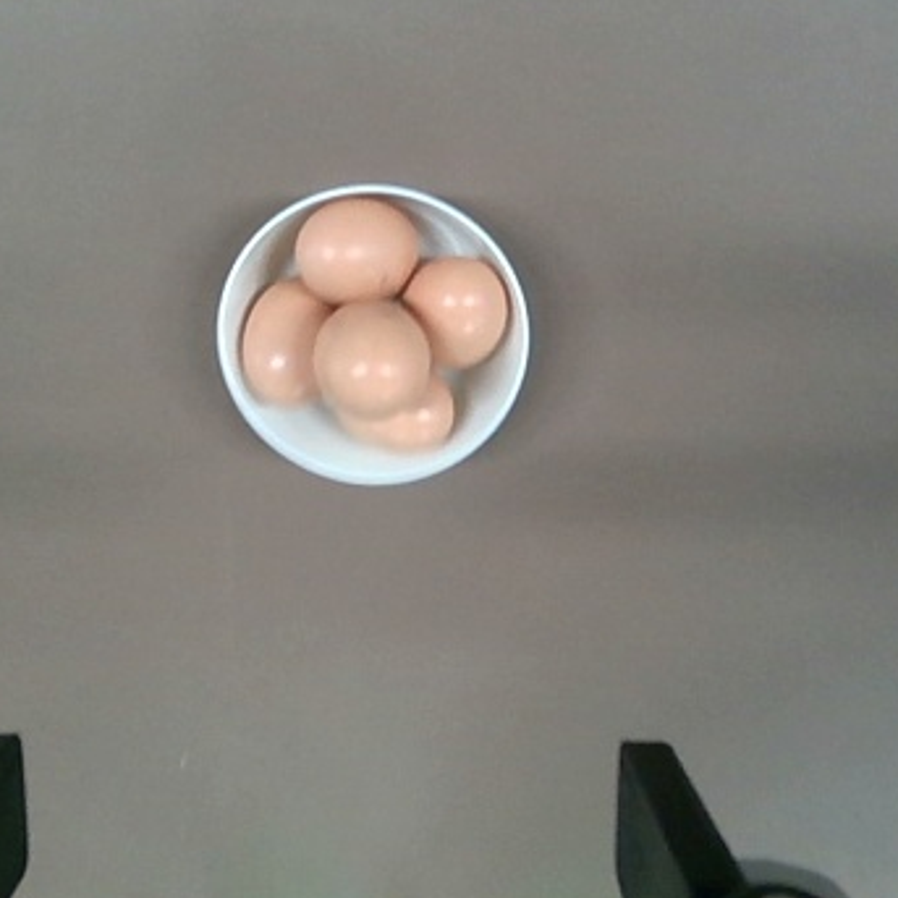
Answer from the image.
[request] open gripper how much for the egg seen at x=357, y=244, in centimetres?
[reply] 4.5
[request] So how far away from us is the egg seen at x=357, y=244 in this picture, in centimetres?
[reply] 37.2
